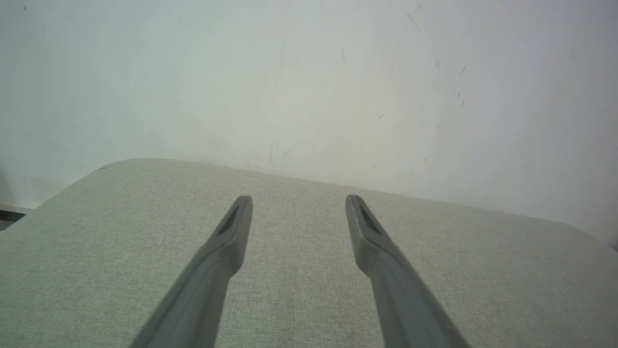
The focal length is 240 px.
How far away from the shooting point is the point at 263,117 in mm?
559

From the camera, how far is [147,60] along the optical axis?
0.49m

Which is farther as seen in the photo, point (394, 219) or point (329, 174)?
point (329, 174)

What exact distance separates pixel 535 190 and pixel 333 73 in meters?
0.69

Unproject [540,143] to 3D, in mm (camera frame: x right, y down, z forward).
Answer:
(614, -105, 602)

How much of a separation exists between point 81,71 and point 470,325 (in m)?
0.82

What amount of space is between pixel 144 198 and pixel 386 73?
1.686ft

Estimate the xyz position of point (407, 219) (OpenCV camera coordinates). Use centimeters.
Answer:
(16.4, 6.0, 39.5)

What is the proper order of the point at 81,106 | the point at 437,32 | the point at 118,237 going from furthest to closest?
1. the point at 81,106
2. the point at 437,32
3. the point at 118,237

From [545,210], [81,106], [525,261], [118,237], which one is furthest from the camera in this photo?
[545,210]

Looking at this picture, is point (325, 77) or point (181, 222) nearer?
point (181, 222)

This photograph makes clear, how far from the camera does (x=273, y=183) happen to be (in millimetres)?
424

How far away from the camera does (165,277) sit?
0.23 m

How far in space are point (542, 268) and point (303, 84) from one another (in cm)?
53.6

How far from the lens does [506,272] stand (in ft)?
1.03

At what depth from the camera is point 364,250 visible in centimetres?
8.1

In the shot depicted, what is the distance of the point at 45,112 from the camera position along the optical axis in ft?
1.78

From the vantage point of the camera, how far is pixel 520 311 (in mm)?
258

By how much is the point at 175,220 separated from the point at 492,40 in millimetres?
686

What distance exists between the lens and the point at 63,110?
1.779 ft

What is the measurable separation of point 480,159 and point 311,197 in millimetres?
512

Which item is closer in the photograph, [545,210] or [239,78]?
[239,78]

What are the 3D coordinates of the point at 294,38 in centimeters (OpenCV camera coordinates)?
(-2.9, -29.6, 48.0)
